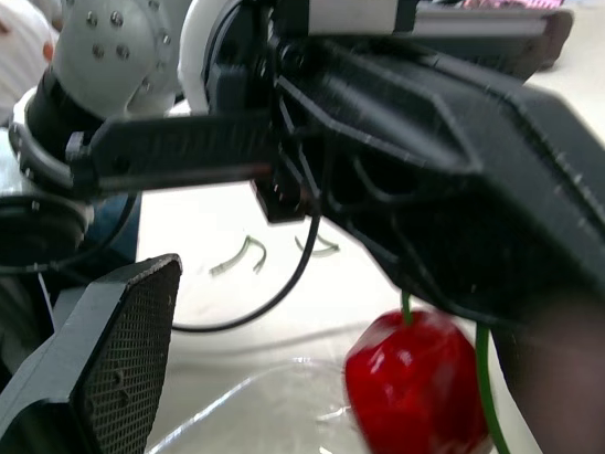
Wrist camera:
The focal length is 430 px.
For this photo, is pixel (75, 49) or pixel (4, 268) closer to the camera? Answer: Pixel (75, 49).
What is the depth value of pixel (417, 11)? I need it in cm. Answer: Roughly 10.0 cm.
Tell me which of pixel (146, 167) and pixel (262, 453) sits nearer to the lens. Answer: Pixel (146, 167).
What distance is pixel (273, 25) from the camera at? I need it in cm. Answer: Roughly 8.8 cm.
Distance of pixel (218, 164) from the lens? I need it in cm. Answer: Roughly 9.8 cm.
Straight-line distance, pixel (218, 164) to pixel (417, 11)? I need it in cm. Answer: Roughly 5.8 cm.
